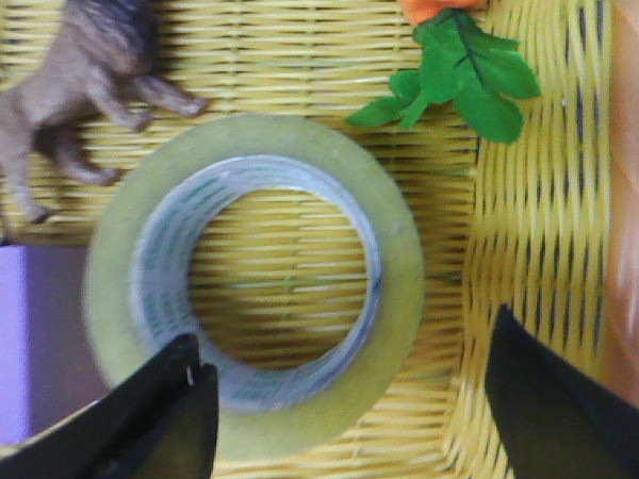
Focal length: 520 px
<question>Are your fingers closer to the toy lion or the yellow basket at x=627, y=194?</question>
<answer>yellow basket</answer>
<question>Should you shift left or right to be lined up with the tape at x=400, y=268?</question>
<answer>right</answer>
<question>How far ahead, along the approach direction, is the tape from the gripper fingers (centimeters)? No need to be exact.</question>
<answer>6</answer>
